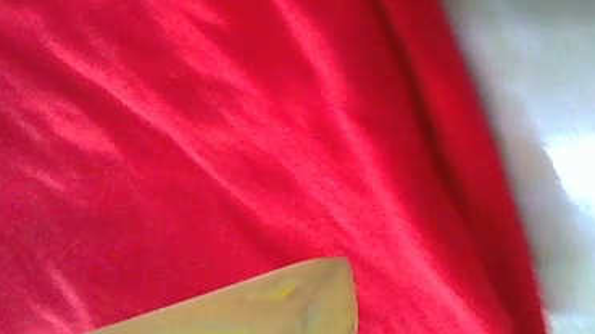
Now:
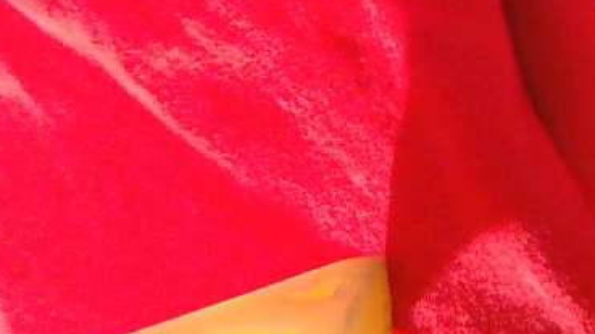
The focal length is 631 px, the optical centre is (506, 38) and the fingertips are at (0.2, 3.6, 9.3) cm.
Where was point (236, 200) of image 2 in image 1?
[260, 232]
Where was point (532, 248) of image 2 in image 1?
[434, 264]
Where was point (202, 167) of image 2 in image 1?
[237, 208]
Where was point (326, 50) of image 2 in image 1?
[315, 138]
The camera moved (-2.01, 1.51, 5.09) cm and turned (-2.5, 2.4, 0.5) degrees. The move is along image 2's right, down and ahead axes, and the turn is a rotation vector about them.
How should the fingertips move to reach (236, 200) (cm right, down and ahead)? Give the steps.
Same point in image 1: (260, 232)
Lens distortion: small
Corrected for the turn = (260, 232) rotated by (2.5, -2.4, -0.5) degrees = (234, 208)
Shift in y = 208 - 200 = 8 px, too small to triangulate
Depth ~ 11.0 cm
Right of the camera = (x - centre x) * depth / focal length = (236 - 506) * 11.0 / 631 = -4.7 cm
Down from the camera = (y - centre y) * depth / focal length = (200 - 38) * 11.0 / 631 = 2.8 cm
Offset = (right, down, depth) - fingertips = (-4.7, 2.8, 11.0) - (0.2, 3.6, 9.3) = (-4.9, -0.8, 1.7) cm
Would closing now pinch that exact spot? no
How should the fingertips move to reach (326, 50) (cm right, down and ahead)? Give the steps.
Same point in image 1: (315, 138)
Lens distortion: small
Corrected for the turn = (315, 138) rotated by (2.5, -2.4, -0.5) degrees = (288, 113)
Shift in y = 113 - 50 = 63 px
Pixels from centre = 113 - 38 = 75 px
Depth = (focal length * move down - pixels from centre * move ahead) / shift = (631 * 1.51 - 75 * 5.09) / 63 = (952.81 - 381.75) / 63 = 571.06 / 63 = 9.1 cm
Right of the camera = (x - centre x) * depth / focal length = (326 - 506) * 9.1 / 631 = -2.6 cm
Down from the camera = (y - centre y) * depth / focal length = (50 - 38) * 9.1 / 631 = 0.2 cm
Offset = (right, down, depth) - fingertips = (-2.6, 0.2, 9.1) - (0.2, 3.6, 9.3) = (-2.8, -3.4, -0.2) cm
Would closing now pinch that exact spot? no
